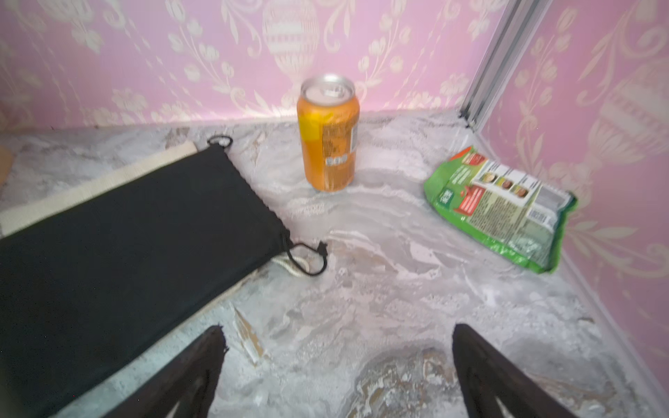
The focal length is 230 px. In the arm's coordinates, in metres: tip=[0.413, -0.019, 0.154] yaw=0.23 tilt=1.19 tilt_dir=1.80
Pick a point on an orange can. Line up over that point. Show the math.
Orange can: at (328, 133)
Going straight down, the gripper lands at: (335, 383)
Gap right in the picture ≈ -0.009 m
Gap up in the picture ≈ 0.176 m
Picture right, in the arm's axes = (cos(yaw), sin(yaw)) = (cos(0.23), sin(0.23)) = (0.974, 0.228)
Picture up, in the arm's axes = (-sin(yaw), cos(yaw)) = (-0.228, 0.974)
Move = gap right · picture right + gap up · picture up = -0.009 · (0.974, 0.228) + 0.176 · (-0.228, 0.974) = (-0.049, 0.169) m
Target = tip + move = (0.413, -0.019) + (-0.049, 0.169) = (0.364, 0.150) m
Distance to move = √((-0.049)² + 0.169²) = 0.176 m
Lined up before the move (within 0.02 m)? 0.176 ≥ 0.02, so no
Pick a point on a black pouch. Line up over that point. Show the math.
Black pouch: at (119, 239)
Going straight down, the gripper lands at: (335, 383)
Gap right in the picture ≈ -0.225 m
Gap up in the picture ≈ 0.109 m
Picture right, in the arm's axes = (cos(yaw), sin(yaw)) = (cos(0.23), sin(0.23)) = (0.974, 0.228)
Picture up, in the arm's axes = (-sin(yaw), cos(yaw)) = (-0.228, 0.974)
Move = gap right · picture right + gap up · picture up = -0.225 · (0.974, 0.228) + 0.109 · (-0.228, 0.974) = (-0.244, 0.055) m
Target = tip + move = (0.413, -0.019) + (-0.244, 0.055) = (0.169, 0.036) m
Distance to move = √((-0.244)² + 0.055²) = 0.250 m
Lined up before the move (within 0.02 m)? 0.250 ≥ 0.02, so no
